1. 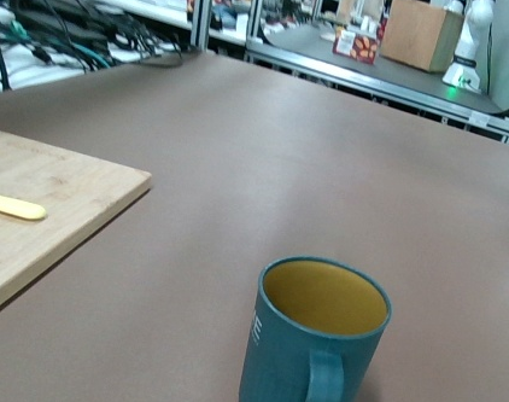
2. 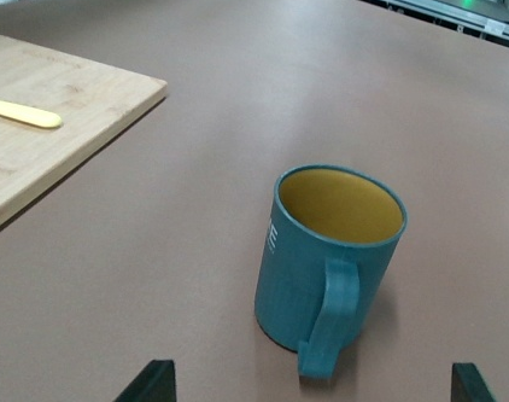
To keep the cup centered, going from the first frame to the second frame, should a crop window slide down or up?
up
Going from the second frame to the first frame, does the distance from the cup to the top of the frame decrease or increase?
increase
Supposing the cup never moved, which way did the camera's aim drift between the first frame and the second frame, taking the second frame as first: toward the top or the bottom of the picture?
the top
